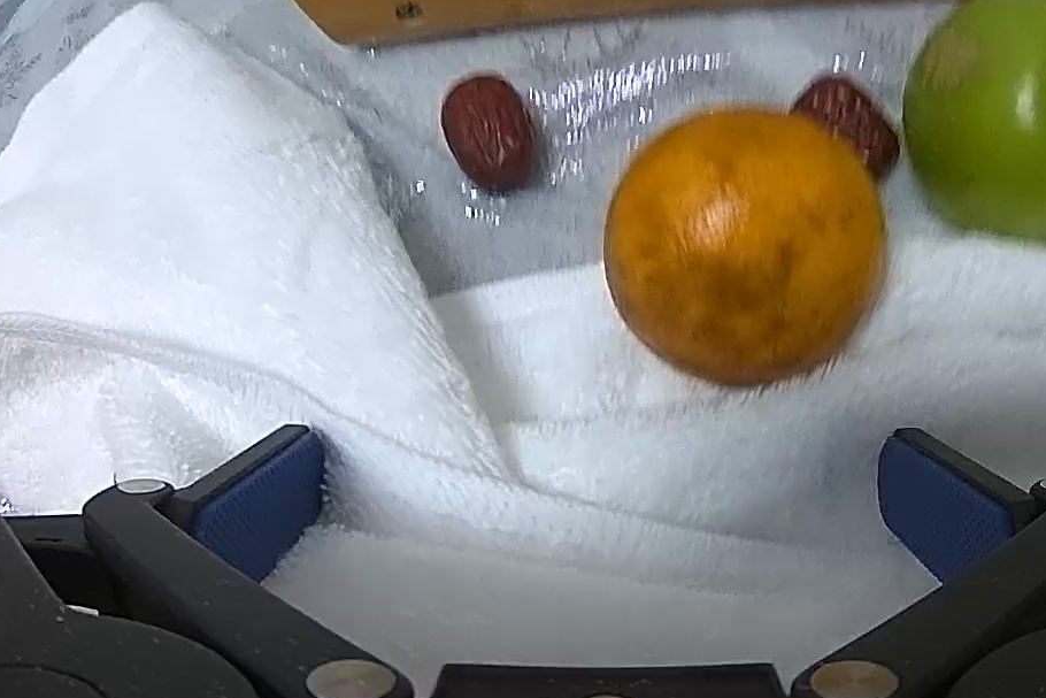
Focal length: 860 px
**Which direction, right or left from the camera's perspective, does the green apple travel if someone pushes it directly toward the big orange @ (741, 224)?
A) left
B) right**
A

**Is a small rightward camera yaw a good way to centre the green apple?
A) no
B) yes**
B

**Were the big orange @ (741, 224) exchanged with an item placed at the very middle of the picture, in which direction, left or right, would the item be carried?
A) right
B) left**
A

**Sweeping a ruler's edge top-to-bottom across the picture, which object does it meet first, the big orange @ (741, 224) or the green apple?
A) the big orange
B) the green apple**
B

